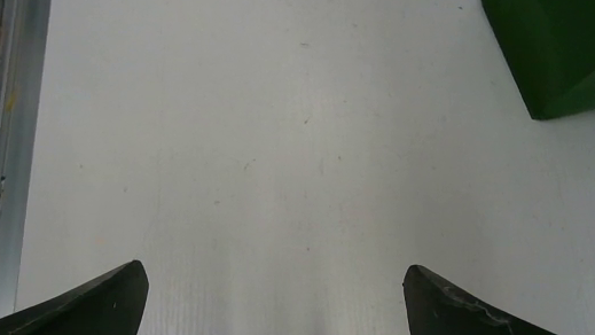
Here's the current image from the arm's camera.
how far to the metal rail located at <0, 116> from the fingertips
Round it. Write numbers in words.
Thirty-one centimetres
